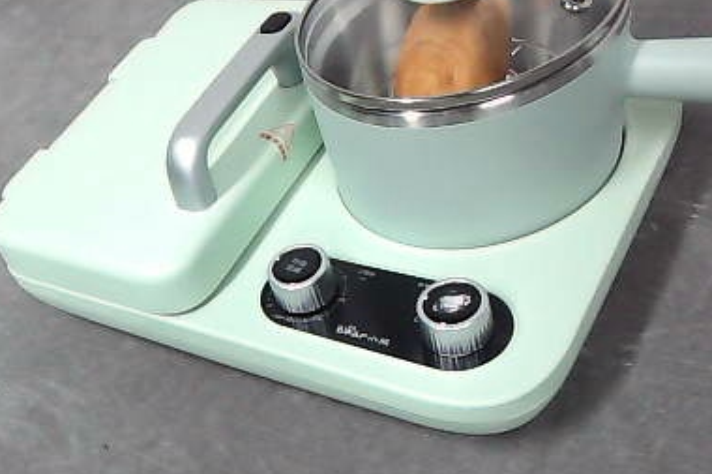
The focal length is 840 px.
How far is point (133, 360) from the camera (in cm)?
53.7
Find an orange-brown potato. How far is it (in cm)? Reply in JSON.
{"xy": [458, 42], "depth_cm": 40.6}
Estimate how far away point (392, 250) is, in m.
0.450
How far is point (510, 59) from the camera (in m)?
0.417
